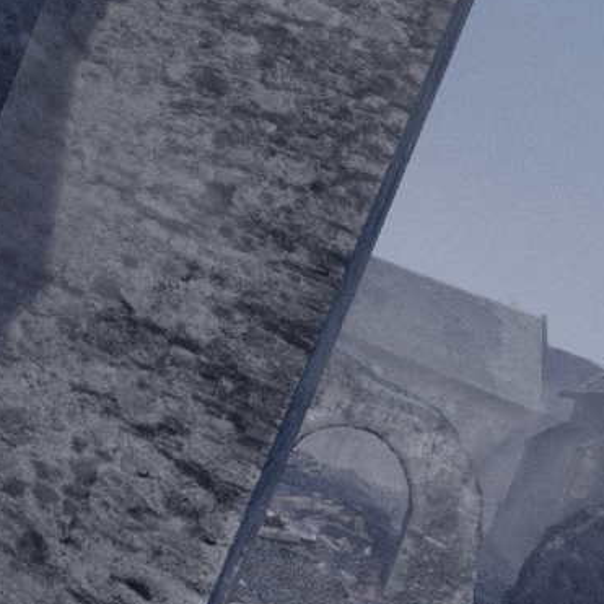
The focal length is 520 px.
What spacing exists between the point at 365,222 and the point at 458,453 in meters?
9.03

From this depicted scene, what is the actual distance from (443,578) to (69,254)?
33.6 ft

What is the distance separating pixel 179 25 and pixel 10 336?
2.58m

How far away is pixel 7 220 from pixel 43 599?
248cm

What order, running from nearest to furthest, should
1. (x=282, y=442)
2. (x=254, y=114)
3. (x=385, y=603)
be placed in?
(x=254, y=114), (x=282, y=442), (x=385, y=603)

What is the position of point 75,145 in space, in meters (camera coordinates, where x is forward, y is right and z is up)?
(3.68, -1.67, 1.15)

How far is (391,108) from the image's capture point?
359cm

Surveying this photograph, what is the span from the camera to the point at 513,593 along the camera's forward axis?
994cm

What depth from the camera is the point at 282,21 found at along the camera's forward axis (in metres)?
3.76

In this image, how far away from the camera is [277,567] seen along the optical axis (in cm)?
896

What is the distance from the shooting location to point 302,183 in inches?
139

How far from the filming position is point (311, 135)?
3591mm

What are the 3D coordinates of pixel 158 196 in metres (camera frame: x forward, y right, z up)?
(3.58, -1.01, 0.75)

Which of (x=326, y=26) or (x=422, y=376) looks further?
(x=422, y=376)

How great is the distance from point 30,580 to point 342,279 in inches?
106

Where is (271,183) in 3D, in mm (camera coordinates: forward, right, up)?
(3546, -222, 824)

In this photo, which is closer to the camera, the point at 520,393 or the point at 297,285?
the point at 297,285

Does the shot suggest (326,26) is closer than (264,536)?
Yes

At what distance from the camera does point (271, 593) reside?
807 centimetres

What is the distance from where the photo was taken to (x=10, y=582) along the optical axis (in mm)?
3189

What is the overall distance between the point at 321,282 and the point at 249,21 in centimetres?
207

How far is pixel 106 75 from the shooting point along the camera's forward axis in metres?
3.77

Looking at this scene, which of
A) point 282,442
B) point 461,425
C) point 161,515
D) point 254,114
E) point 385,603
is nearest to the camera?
point 161,515
